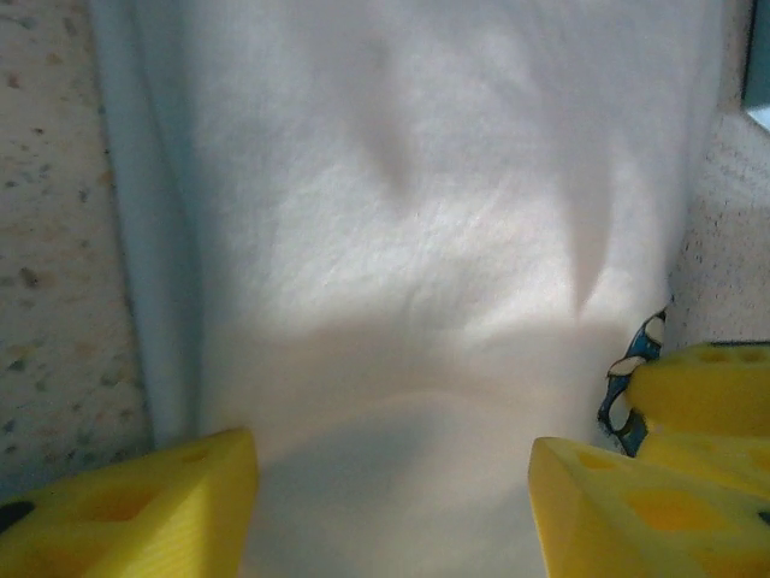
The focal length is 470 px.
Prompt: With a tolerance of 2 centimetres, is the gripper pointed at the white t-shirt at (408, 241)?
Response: no

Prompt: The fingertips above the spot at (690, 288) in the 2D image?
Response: no

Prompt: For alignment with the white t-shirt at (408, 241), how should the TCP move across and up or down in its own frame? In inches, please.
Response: right: 0.1, up: 1.2

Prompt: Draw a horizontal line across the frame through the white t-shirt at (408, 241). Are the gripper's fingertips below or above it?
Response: below

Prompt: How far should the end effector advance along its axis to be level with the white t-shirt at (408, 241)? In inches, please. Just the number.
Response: 1.6

